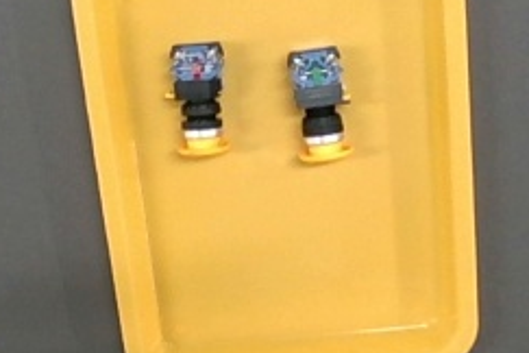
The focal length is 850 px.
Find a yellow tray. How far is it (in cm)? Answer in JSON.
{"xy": [281, 295], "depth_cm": 65.3}
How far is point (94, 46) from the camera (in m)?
0.587
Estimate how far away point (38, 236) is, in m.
0.652
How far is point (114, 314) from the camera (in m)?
0.666
